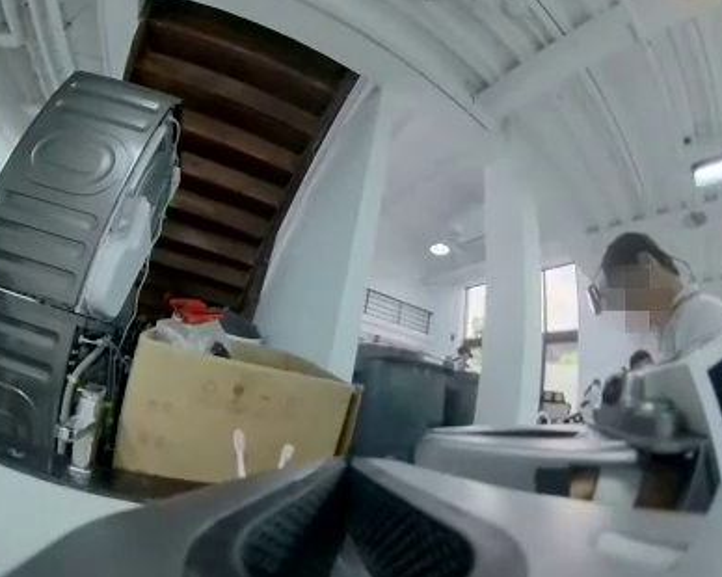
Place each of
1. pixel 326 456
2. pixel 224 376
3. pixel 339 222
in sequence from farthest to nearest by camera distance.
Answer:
pixel 339 222 → pixel 326 456 → pixel 224 376

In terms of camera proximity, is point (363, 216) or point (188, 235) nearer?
point (363, 216)

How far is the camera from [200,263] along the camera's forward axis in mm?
2160

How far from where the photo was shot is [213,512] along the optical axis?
0.054m

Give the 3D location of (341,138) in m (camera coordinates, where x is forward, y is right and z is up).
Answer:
(1.816, -0.120, 1.023)

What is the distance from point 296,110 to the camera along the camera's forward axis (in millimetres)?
1635

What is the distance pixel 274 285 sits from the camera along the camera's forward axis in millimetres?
2196

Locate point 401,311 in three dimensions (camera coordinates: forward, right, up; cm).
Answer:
(366.9, 52.8, -30.2)

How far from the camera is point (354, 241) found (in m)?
1.099

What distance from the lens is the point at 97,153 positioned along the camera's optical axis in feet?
2.192

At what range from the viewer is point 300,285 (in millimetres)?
1533

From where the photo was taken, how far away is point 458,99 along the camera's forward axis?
4.715 ft

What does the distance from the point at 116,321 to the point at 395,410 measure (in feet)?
3.944

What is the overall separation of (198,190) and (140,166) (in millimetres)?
1171

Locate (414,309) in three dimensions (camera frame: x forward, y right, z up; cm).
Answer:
(377.5, 72.1, -28.5)

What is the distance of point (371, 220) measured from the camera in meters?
1.162

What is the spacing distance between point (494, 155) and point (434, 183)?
28.63 inches

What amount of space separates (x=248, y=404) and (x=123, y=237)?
29.79 inches

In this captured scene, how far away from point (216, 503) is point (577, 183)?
9.490 feet

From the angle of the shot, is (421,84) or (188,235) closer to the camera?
(421,84)

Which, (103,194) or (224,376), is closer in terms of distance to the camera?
(224,376)

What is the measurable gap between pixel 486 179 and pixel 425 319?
233.5cm

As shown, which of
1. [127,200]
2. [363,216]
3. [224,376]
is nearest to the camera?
[224,376]
